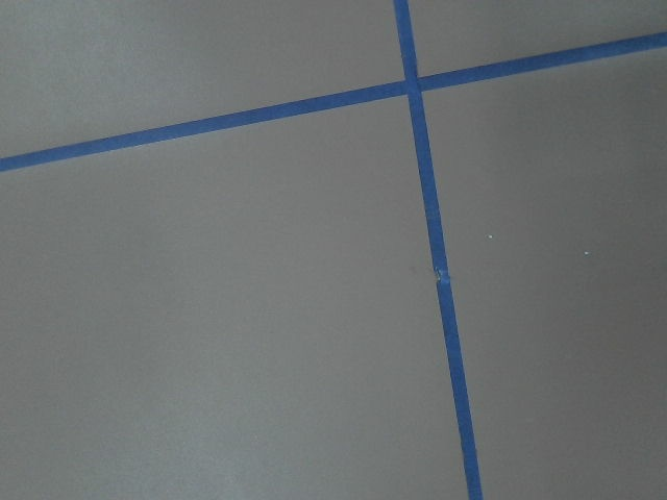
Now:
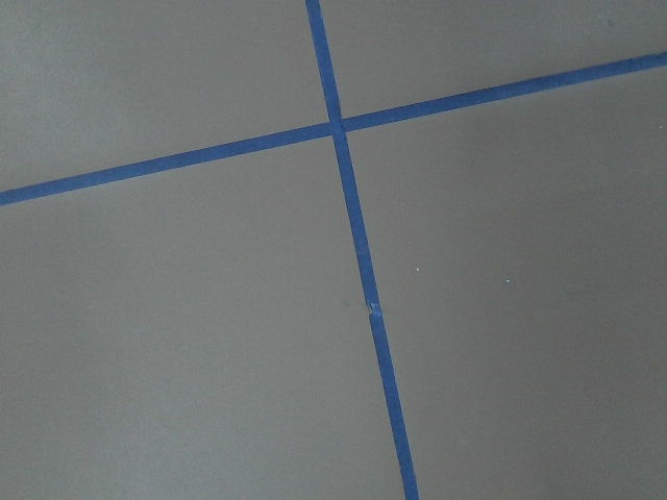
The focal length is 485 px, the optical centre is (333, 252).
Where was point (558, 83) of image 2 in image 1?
[652, 45]
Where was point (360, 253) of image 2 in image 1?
[430, 218]
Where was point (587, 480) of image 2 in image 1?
[661, 469]
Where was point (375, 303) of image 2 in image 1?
[443, 270]
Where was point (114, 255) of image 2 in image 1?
[182, 210]
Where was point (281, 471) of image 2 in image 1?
[338, 436]
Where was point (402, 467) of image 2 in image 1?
[463, 441]
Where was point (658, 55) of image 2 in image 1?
out of view
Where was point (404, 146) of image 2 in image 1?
[483, 107]
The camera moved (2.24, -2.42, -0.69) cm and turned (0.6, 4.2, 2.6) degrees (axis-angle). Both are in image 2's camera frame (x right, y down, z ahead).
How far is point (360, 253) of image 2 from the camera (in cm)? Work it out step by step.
Match in image 1: (430, 218)
Lens distortion: small
With the camera's turn undone = (430, 218) rotated by (-0.6, -4.2, -2.6) degrees = (392, 220)
Disparity in y = 220 - 253 = -33 px
Pixels from centre = 220 - 252 = -32 px
Depth = (focal length * move down - pixels from centre * move ahead) / disparity = (485 * (-2.42) - (-32) * (-0.69)) / (-33) = (-1173.7 - 22.08) / (-33) = -1195.78 / (-33) = 36.2 cm
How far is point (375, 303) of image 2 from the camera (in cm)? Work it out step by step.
Match in image 1: (443, 270)
Lens distortion: small
With the camera's turn undone = (443, 270) rotated by (-0.6, -4.2, -2.6) degrees = (407, 271)
Disparity in x = 407 - 375 = 32 px
Pixels from centre = 407 - 333 = 74 px
Depth = (focal length * move right - pixels from centre * move ahead) / disparity = (485 * 2.24 - 74 * (-0.69)) / 32 = (1086.4 - (-51.06)) / 32 = 1137.46 / 32 = 35.5 cm
